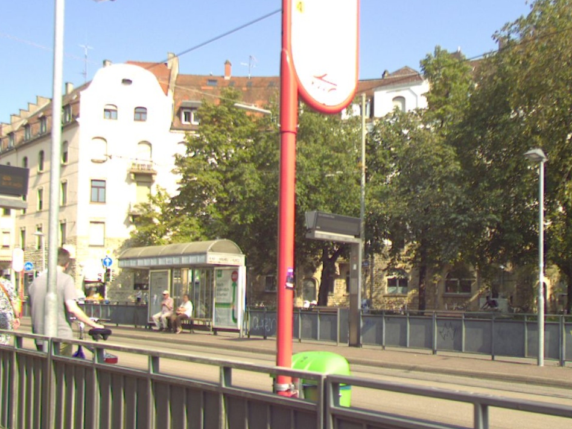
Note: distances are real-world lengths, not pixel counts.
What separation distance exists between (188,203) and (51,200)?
1192 inches

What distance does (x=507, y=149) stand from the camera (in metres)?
21.5

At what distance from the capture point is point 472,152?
2298cm

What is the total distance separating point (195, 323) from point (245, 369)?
7.25 metres

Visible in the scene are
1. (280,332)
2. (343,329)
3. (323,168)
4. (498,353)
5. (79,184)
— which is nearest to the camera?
(498,353)

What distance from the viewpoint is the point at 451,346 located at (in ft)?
42.1

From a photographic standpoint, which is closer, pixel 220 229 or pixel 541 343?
pixel 541 343

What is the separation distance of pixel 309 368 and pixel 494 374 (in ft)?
11.9

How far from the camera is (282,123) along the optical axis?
9.74 ft

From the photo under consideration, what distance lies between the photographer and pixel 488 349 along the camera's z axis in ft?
40.0

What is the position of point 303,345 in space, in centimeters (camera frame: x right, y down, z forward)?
(48, 341, 1588)

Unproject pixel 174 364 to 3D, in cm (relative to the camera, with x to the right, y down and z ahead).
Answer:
(-229, 301, 1227)

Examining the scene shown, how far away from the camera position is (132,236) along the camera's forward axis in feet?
152

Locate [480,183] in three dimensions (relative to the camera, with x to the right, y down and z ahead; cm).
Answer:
(818, -126, 2516)

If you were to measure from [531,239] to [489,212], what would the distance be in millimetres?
3019

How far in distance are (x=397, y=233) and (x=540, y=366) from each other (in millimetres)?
19472

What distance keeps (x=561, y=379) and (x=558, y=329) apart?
85.9 inches

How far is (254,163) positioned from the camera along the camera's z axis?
34.5 metres

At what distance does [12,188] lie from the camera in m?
9.50

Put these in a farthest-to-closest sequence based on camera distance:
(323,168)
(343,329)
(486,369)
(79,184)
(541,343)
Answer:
(79,184), (323,168), (343,329), (541,343), (486,369)

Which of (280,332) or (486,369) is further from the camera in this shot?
(280,332)

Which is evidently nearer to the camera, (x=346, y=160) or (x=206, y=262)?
(x=206, y=262)

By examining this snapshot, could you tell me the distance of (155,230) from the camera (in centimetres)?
4564
